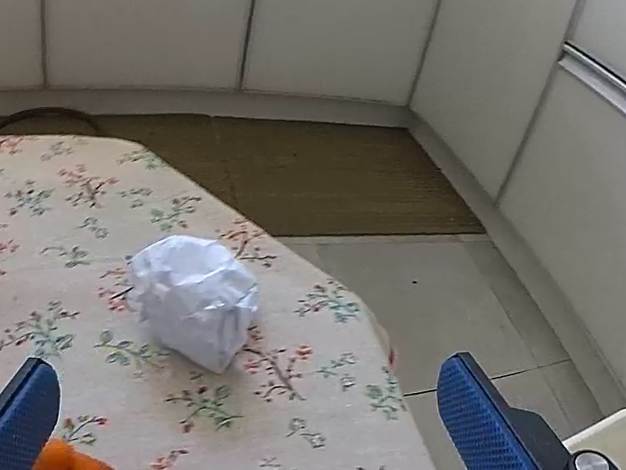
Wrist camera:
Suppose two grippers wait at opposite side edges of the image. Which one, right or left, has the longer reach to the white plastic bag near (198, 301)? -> right
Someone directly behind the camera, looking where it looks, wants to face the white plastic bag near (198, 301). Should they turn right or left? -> left
